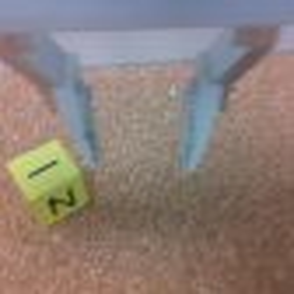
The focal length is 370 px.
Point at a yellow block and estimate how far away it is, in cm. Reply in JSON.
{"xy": [54, 183], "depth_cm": 21.8}
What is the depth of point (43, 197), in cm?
21.7
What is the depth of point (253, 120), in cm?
29.4
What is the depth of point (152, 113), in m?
0.30
